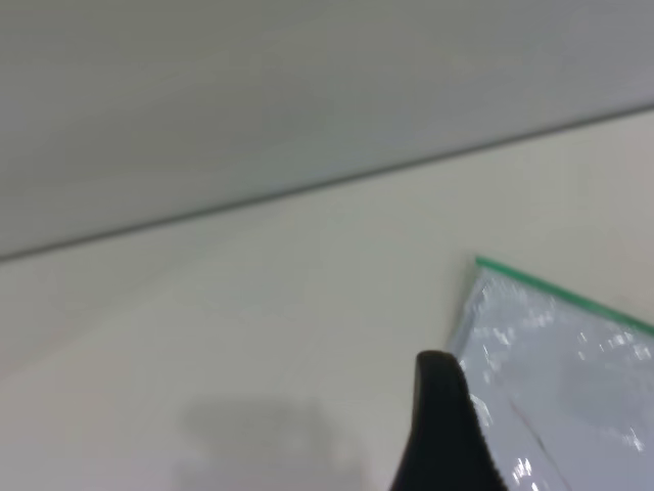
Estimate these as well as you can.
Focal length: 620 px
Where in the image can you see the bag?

571,380

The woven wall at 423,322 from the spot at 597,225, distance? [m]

No woven wall in this image

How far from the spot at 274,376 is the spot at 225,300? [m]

0.094

